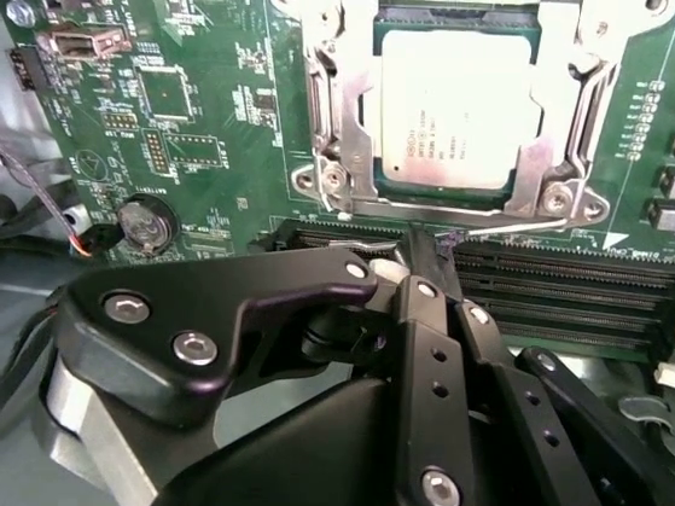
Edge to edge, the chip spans 44 mm.
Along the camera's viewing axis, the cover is 131 mm out.
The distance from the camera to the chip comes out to 131 mm.
